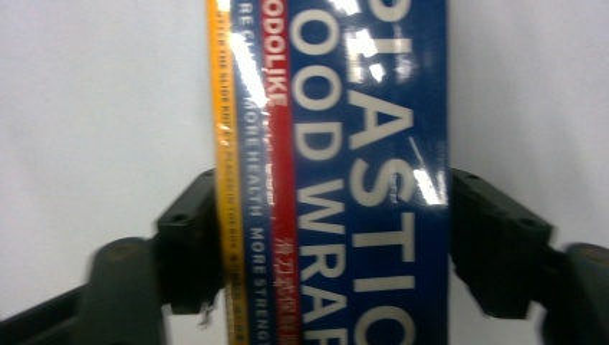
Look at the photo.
the box at <345, 144> distance to camera	5.6 cm
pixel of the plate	can't see any plate
measured depth of the point at <121, 220>	12.2 cm
the point at <520, 268>/the point at <563, 118> farther from lens	the point at <563, 118>
